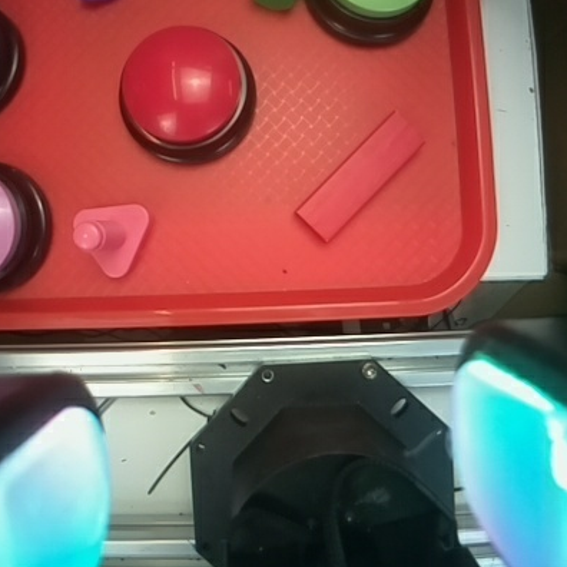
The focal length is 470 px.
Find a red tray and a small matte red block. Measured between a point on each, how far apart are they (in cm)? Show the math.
Red tray: pixel (466, 98), depth ≈ 30.7 cm
Small matte red block: pixel (360, 176), depth ≈ 30.6 cm
Gap in the image plane ≈ 8.8 cm
Depth gap = 30.7 − 30.6 = 0.1 cm
Total distance = √(gap in the image plane² + depth gap²) = √(8.8² + 0.1²) = 8.8 cm
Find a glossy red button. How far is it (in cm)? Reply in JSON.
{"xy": [185, 92], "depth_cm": 27.7}
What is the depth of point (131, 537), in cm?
29.3
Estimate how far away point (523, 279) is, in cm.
30.9
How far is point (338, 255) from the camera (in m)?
0.307
